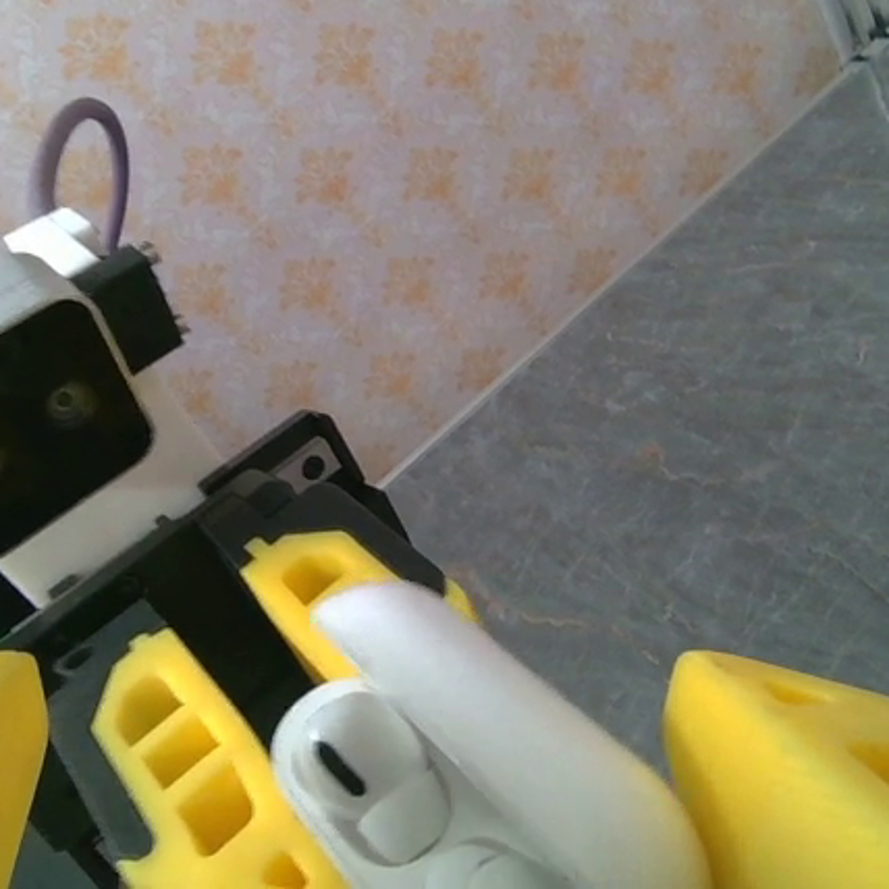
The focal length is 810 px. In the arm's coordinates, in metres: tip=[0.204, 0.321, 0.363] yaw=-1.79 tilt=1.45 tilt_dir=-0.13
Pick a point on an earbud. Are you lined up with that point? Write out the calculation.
Earbud: at (364, 765)
Spot straight below the gripper: (425, 746)
Error right in the image ≈ -0.008 m
Error up in the image ≈ 0.000 m
Image right, in the arm's axes = (cos(yaw), sin(yaw)) = (cos(-1.79), sin(-1.79)) = (-0.217, -0.976)
Image up, in the arm's axes = (-sin(yaw), cos(yaw)) = (0.976, -0.217)
Move = error right × image right + error up × image up = -0.008 × (-0.217, -0.976) + 0.000 × (0.976, -0.217) = (0.002, 0.008) m
Goal = tip + move = (0.204, 0.321) + (0.002, 0.008) = (0.206, 0.329) m
Length of the move = √(0.002² + 0.008²) = 0.008 m
Lined up (within 0.02 m)? 0.008 < 0.02, so yes
